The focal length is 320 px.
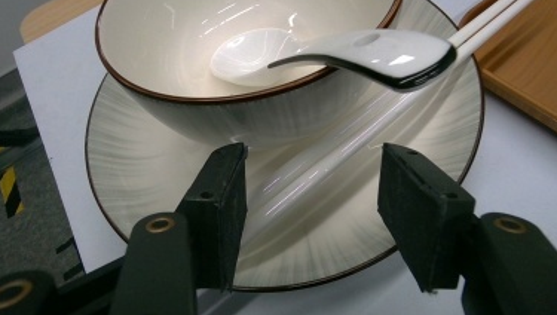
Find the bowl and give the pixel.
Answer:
(176, 31)

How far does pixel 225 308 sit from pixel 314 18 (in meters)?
0.130

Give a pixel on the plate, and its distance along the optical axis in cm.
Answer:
[149, 187], 14.9 cm

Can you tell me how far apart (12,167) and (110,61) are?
122.6 centimetres

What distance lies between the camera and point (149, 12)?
0.131 m

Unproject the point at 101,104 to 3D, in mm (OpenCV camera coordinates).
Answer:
(-88, -26, 158)

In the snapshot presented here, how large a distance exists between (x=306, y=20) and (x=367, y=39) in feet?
0.248

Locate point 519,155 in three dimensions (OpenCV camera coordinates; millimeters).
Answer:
(108, -1, 143)

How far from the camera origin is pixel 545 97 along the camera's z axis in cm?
14.9

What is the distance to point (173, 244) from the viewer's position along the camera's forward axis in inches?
2.42

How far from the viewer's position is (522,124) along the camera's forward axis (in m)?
0.150

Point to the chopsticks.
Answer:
(318, 168)

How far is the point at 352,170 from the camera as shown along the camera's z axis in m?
0.145

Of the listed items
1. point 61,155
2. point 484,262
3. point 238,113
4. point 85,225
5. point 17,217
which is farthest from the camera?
point 17,217

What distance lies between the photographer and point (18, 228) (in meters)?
0.914

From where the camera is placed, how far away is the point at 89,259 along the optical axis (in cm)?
15.5

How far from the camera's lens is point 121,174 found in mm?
147

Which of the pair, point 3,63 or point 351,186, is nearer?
point 351,186

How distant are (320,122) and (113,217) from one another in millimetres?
89

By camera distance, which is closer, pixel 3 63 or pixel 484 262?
pixel 484 262
